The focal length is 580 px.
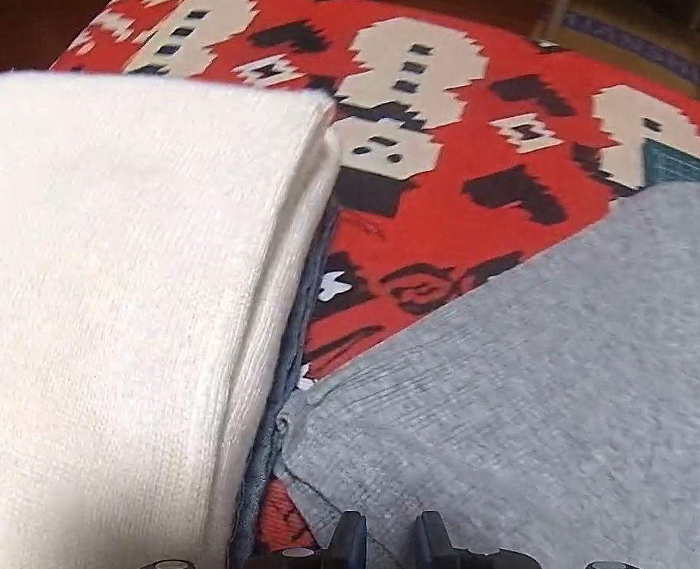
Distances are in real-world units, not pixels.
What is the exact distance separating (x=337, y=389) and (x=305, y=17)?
0.22 m

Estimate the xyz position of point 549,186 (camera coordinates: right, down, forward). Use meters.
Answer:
(0.087, -0.046, 0.245)

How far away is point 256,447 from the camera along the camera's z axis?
0.526ft

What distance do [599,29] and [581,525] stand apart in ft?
4.18

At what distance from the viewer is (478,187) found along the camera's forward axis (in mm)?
242

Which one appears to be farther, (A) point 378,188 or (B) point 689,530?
(A) point 378,188

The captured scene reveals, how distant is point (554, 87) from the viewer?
0.927 feet

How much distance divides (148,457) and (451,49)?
262 mm

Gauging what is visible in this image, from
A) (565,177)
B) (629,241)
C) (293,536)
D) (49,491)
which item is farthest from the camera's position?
(565,177)

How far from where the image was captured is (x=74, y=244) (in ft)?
0.44

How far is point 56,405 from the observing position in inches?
4.54

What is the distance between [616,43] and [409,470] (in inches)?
49.53

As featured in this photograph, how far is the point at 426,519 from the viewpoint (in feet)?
0.45

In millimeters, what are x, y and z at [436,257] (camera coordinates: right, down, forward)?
(33, -11, 222)

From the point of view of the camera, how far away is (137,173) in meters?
0.15

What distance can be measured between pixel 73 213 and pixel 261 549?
114mm

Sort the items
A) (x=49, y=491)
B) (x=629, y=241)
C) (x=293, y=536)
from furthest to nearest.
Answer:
(x=629, y=241) > (x=293, y=536) > (x=49, y=491)

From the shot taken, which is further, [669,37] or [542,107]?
[669,37]

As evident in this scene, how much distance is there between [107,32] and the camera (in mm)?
300

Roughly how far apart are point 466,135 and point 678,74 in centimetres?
114.0

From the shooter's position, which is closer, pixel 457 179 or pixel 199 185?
pixel 199 185

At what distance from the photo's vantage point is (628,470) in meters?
0.17

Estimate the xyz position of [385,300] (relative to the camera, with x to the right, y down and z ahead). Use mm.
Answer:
(13, 6, 212)
